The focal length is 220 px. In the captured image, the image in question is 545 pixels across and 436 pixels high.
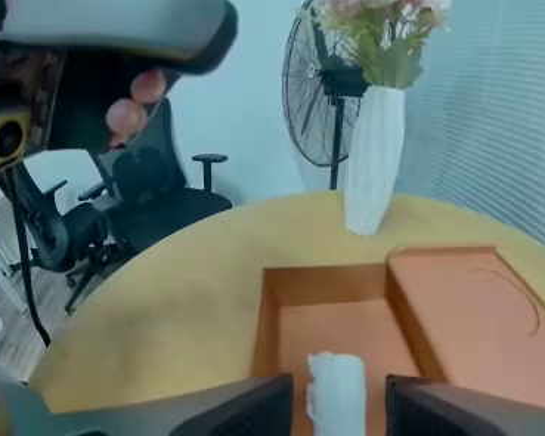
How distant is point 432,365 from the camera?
0.351 feet

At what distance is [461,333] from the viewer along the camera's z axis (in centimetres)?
10.8

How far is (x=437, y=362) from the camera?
0.324ft

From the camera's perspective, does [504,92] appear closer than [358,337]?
No

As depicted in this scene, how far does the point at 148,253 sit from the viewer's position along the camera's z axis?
1.186ft

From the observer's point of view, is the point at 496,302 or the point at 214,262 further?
the point at 214,262

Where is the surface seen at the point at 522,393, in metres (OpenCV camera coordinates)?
(0.155, 0.108, 0.054)

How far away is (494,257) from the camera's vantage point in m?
0.167

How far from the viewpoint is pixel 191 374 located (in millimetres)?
177

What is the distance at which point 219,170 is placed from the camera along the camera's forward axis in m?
1.659

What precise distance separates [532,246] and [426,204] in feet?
0.950

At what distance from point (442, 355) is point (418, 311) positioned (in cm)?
4.0

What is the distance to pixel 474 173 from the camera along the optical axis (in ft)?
2.046

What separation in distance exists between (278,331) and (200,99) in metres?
1.575

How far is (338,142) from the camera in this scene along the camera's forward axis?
1114mm

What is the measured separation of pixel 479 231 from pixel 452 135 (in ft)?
2.105

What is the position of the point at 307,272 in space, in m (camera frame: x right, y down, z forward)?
(0.033, 0.052, 0.208)

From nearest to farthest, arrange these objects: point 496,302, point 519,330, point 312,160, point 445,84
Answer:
point 519,330, point 496,302, point 445,84, point 312,160

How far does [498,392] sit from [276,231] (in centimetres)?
35.4

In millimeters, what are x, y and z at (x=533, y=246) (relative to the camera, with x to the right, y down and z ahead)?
(594, 29, 292)

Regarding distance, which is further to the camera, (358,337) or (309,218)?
(309,218)

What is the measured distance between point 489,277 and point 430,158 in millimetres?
989

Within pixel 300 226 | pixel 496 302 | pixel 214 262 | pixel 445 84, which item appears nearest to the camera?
pixel 496 302
